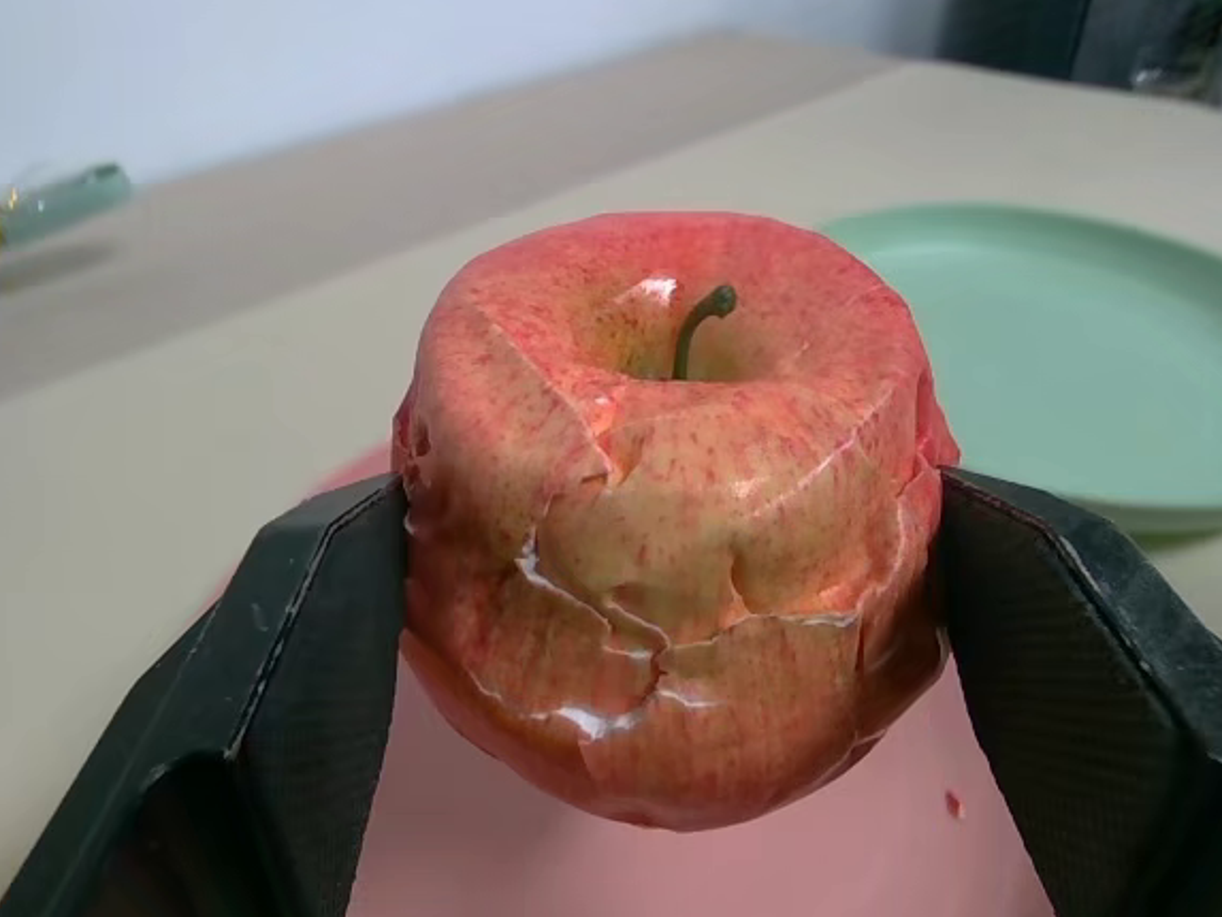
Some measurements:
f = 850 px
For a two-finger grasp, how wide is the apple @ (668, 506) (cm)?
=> approximately 5.7 cm
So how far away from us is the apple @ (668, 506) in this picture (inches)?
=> approximately 2.9 in
